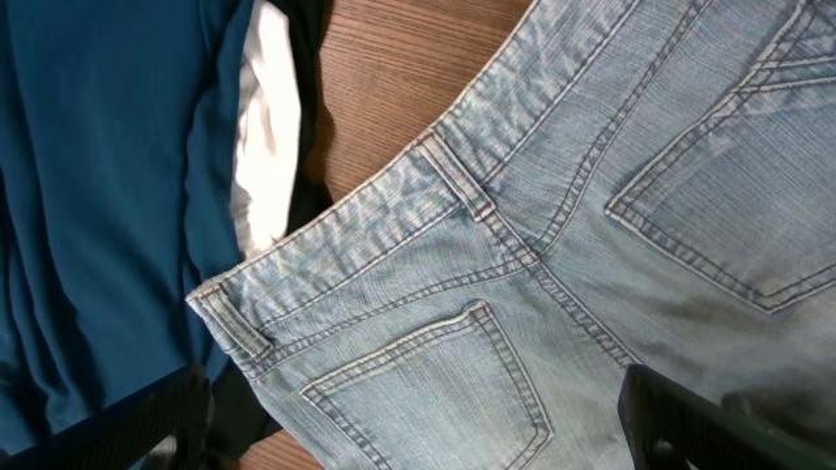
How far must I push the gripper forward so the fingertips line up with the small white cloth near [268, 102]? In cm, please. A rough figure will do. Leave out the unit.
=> 16
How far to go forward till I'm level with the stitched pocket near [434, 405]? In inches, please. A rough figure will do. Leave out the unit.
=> 5
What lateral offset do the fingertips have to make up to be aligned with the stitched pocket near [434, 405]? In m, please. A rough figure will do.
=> right by 0.01
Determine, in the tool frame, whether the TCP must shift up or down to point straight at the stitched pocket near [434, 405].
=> down
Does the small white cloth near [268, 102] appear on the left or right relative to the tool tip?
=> left
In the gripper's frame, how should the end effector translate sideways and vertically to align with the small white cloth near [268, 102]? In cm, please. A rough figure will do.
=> left by 8 and up by 4
